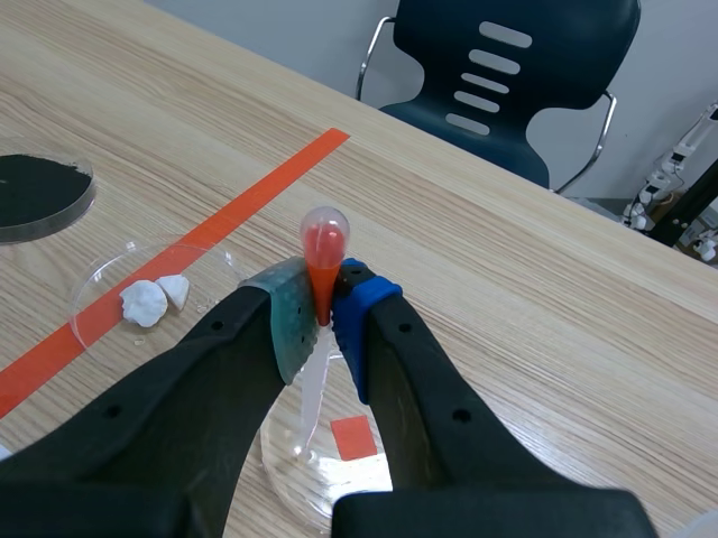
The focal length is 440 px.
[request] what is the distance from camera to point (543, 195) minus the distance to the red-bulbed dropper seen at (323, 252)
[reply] About 11.9 inches.
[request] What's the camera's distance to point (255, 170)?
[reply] Somewhere near 13.3 inches.
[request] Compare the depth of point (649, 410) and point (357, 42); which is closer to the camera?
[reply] Point (649, 410) is nearer.
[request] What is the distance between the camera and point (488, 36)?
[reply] Looks like 34.5 inches.
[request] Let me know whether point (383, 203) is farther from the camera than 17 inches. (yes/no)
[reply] No.
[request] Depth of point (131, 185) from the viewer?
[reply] Maybe 11.8 inches.
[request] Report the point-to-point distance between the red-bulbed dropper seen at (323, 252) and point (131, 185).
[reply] About 10.2 inches apart.
